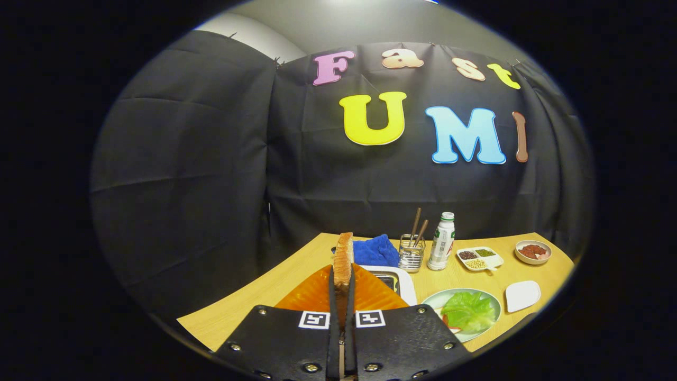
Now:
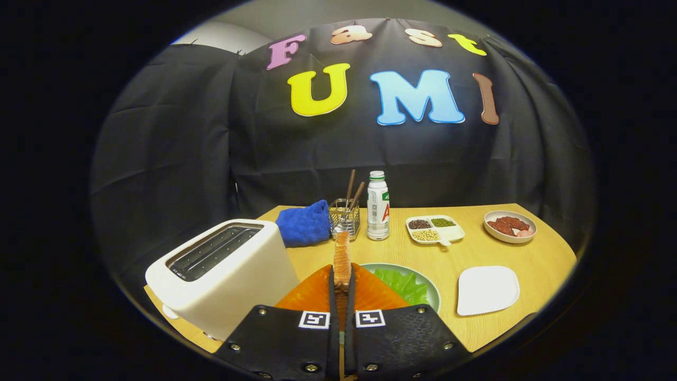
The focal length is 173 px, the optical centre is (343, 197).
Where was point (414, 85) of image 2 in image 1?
[466, 124]
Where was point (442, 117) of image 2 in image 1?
[488, 158]
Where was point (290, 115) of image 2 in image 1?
[342, 140]
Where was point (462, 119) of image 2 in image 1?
[503, 161]
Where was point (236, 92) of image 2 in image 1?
[276, 105]
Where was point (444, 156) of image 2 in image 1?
[485, 194]
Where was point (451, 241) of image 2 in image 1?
[495, 267]
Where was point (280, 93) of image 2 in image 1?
[329, 114]
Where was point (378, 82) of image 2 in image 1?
[434, 118]
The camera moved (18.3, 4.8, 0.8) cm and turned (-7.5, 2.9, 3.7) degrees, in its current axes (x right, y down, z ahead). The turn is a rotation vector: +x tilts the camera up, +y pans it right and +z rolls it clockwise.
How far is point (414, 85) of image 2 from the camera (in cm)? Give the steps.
Match in image 1: (466, 124)
Lens distortion: too large to triangulate
Estimated depth ≈ 49.6 cm
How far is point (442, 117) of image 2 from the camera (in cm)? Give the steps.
Match in image 1: (488, 158)
Lens distortion: too large to triangulate
Estimated depth ≈ 50.6 cm
